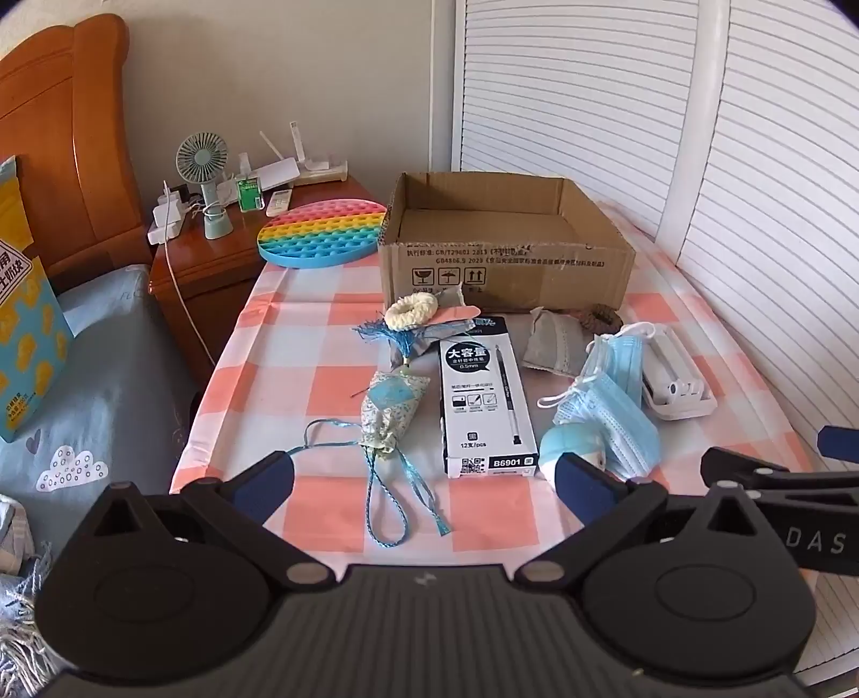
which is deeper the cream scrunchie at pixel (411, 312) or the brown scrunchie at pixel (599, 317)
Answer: The brown scrunchie
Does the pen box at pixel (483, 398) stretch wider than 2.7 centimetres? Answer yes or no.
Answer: Yes
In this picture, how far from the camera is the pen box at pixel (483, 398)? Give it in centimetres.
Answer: Approx. 29.8 centimetres
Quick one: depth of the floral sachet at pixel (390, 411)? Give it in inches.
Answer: Approx. 11.2 inches
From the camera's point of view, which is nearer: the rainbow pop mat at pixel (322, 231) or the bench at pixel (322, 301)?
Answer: The bench
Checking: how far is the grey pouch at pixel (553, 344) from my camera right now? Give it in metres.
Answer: Approx. 0.342 metres
